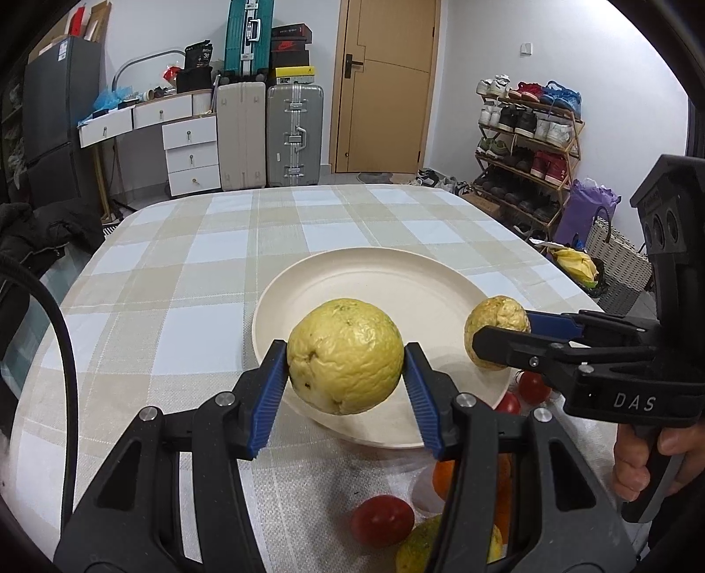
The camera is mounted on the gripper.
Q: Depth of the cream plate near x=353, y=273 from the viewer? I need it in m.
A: It's 0.302 meters away.
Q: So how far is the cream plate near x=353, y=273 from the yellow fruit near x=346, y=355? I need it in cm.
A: Roughly 21.0 centimeters.
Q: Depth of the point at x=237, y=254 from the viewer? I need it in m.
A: Somewhere near 0.342 meters.
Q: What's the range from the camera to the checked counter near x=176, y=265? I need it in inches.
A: Maybe 12.1 inches.
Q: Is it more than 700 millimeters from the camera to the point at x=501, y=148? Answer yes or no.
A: yes
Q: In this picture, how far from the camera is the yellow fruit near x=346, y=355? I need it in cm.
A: About 9.4 centimeters from the camera.
